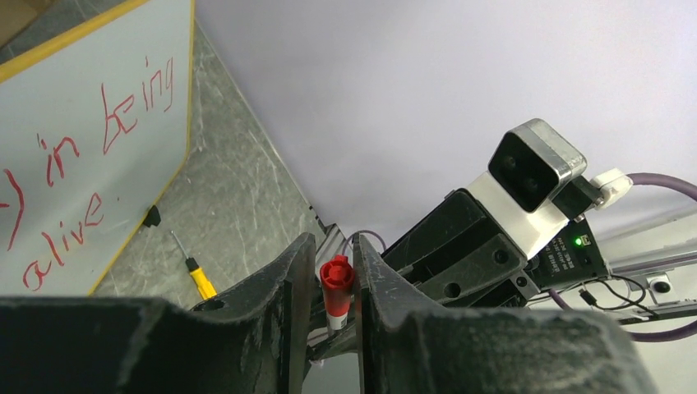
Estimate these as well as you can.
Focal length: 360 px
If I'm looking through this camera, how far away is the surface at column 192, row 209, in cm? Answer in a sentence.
The distance from the camera to the surface at column 192, row 209 is 57.4 cm.
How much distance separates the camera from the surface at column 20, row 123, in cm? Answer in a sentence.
Measured from the camera, the surface at column 20, row 123 is 22.4 cm away.
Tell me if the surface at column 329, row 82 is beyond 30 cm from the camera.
yes
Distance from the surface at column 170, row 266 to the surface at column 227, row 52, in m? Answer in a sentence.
Going straight from the surface at column 227, row 52 to the surface at column 170, row 266 covers 0.528 m.
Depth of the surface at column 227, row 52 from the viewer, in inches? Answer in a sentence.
Measured from the camera, the surface at column 227, row 52 is 31.9 in away.
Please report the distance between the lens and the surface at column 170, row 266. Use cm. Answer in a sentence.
From the viewpoint of this photo, the surface at column 170, row 266 is 50.8 cm away.
